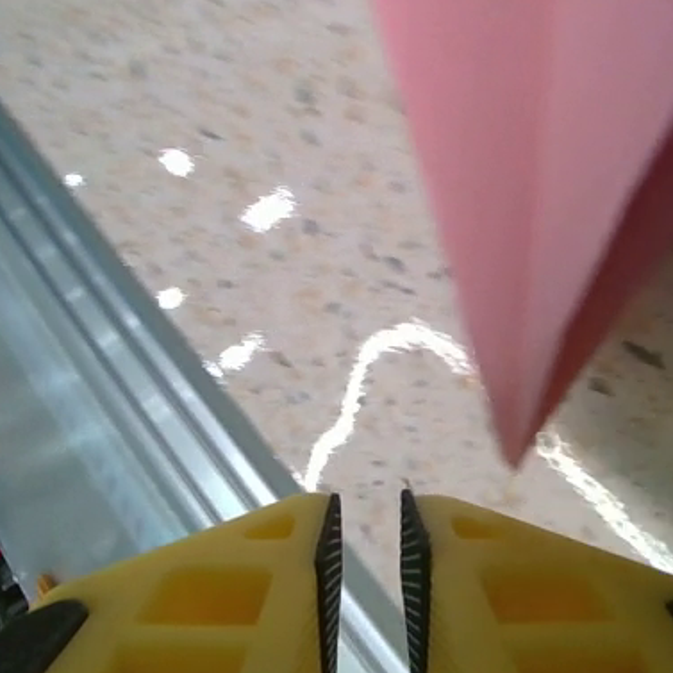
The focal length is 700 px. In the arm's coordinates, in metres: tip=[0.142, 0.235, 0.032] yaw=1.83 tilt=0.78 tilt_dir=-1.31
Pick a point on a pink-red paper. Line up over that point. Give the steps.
Pink-red paper: pixel (598, 2)
Where the gripper would land: (502, 423)
Offset right in the image ≈ 0.010 m
Offset up in the image ≈ 0.065 m
Image right, in the arm's axes = (cos(yaw), sin(yaw)) = (cos(1.83), sin(1.83)) = (-0.256, 0.967)
Image up, in the arm's axes = (-sin(yaw), cos(yaw)) = (-0.967, -0.256)
Move = offset right × image right + offset up × image up = 0.010 × (-0.256, 0.967) + 0.065 × (-0.967, -0.256) = (-0.065, -0.007) m
Goal = tip + move = (0.142, 0.235) + (-0.065, -0.007) = (0.077, 0.228) m
Length of the move = √((-0.065)² + (-0.007)²) = 0.065 m
Lined up already (within 0.02 m)? 0.065 ≥ 0.02, so no
